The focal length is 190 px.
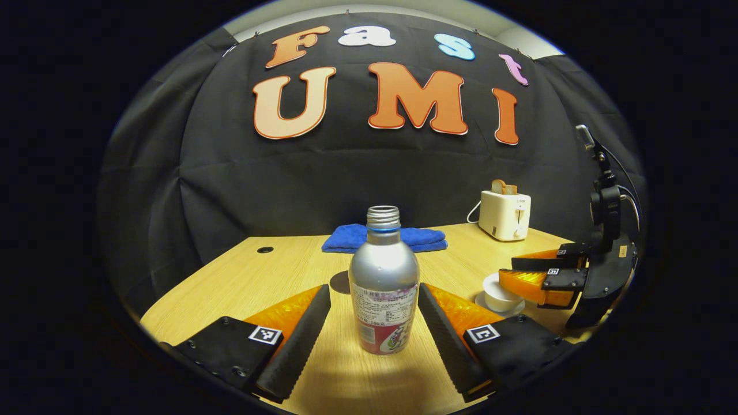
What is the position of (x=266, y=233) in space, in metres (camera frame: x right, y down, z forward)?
(-0.355, 0.089, 0.563)

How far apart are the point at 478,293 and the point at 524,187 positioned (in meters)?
0.645

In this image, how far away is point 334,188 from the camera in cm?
53.8

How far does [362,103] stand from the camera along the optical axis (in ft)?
1.494

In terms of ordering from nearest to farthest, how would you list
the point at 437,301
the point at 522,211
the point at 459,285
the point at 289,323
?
the point at 289,323 → the point at 437,301 → the point at 459,285 → the point at 522,211

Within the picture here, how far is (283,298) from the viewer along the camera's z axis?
252 mm

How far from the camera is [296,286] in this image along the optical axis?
11.46 inches

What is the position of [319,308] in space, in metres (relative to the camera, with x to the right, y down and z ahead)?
(-0.037, 0.081, 0.114)

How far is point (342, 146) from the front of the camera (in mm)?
495

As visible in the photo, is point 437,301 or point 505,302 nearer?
point 437,301

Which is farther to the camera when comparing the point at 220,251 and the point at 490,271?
the point at 220,251

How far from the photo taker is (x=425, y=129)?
501 millimetres

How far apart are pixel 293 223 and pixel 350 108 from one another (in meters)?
0.443

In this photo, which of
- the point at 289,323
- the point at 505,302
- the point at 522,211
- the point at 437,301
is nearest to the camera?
the point at 289,323

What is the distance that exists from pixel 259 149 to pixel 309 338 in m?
0.577

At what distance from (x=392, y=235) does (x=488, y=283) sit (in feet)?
0.601

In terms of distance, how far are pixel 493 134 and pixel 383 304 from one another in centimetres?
74.9

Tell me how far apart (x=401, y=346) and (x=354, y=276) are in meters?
0.114

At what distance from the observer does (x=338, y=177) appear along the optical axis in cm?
52.7

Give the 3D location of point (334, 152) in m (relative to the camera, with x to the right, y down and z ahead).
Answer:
(-0.101, -0.191, 0.499)

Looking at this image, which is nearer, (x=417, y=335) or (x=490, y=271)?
(x=417, y=335)

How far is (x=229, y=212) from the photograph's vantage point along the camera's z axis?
50.9 centimetres

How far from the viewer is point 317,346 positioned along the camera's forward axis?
0.158 metres
